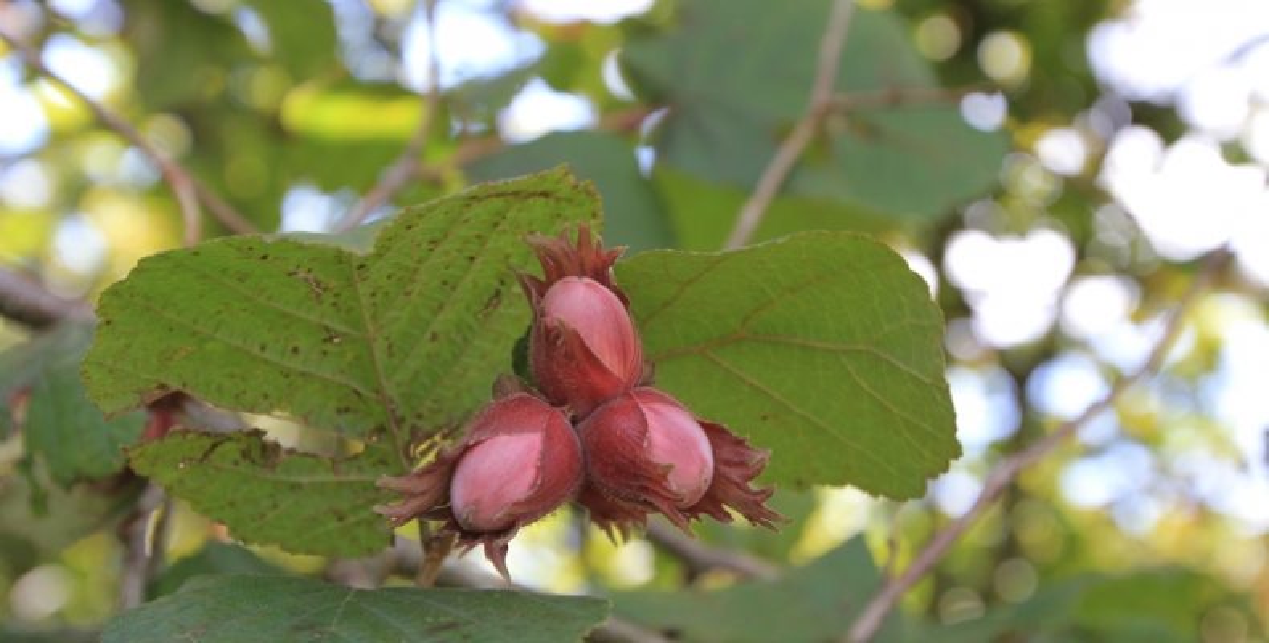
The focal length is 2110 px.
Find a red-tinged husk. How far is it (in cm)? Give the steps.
Location: (521, 511)
Edge pixels: (392, 523), (575, 436)
Size in pixels = sqrt((575 - 392)^2 + (523 - 436)^2) = 203 px
Actual size ≈ 2.8 cm
Depth = focal length * actual size / size in pixels = 2110 * 2.8 / 203 = 29.1 cm
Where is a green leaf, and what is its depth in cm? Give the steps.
Location: (339, 315)
Edge pixels: (84, 368), (595, 219)
Size in pixels = sqrt((595 - 84)^2 + (368 - 219)^2) = 532 px
Actual size ≈ 8.1 cm
Depth = focal length * actual size / size in pixels = 2110 * 8.1 / 532 = 32.1 cm
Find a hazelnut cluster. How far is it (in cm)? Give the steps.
Location: (582, 426)
Edge pixels: (379, 484), (765, 452)
Size in pixels = sqrt((765 - 379)^2 + (484 - 452)^2) = 387 px
Actual size ≈ 5.4 cm
Depth = focal length * actual size / size in pixels = 2110 * 5.4 / 387 = 29.4 cm
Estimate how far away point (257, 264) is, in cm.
30.7
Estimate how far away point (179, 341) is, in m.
0.32
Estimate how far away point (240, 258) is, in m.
0.30
